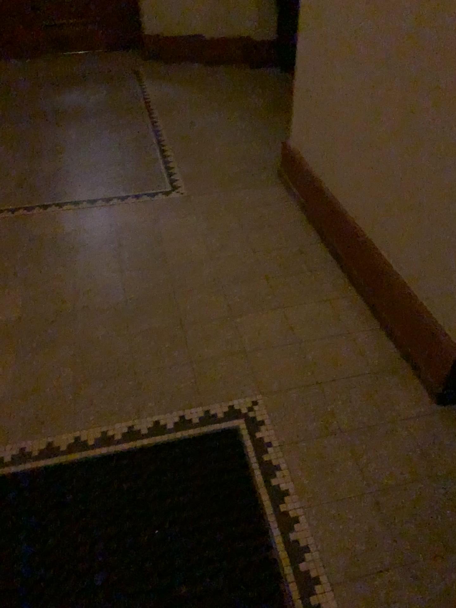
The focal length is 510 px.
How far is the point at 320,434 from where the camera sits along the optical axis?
155cm

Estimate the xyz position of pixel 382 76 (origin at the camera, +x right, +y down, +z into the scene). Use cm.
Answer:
(51, -73, 167)

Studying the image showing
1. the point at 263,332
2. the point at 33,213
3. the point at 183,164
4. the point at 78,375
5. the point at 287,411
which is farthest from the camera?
the point at 183,164

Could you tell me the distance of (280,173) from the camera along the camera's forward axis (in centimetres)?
287

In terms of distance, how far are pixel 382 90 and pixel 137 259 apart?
1219 millimetres

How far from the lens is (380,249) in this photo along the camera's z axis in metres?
1.87

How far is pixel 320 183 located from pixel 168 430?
1.37 m

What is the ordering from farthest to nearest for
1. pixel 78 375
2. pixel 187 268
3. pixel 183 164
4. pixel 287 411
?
1. pixel 183 164
2. pixel 187 268
3. pixel 78 375
4. pixel 287 411

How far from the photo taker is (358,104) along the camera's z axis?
6.10 feet

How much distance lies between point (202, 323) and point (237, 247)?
538mm

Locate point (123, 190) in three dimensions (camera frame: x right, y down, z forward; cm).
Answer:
(-57, -60, 280)

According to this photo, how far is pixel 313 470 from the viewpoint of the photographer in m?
1.46

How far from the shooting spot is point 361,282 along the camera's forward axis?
6.63 ft

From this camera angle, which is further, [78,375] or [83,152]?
[83,152]

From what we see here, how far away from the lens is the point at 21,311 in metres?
2.02

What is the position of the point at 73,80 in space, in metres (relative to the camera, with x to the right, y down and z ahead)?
(-1.31, -1.85, 4.31)

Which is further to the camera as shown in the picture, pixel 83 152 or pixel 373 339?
pixel 83 152

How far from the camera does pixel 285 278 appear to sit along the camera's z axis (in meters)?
2.17

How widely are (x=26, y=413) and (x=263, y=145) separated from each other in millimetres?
2294

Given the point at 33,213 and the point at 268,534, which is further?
the point at 33,213

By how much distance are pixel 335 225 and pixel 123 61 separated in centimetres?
346

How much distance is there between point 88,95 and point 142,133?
951 millimetres

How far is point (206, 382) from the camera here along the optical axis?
1.73 meters
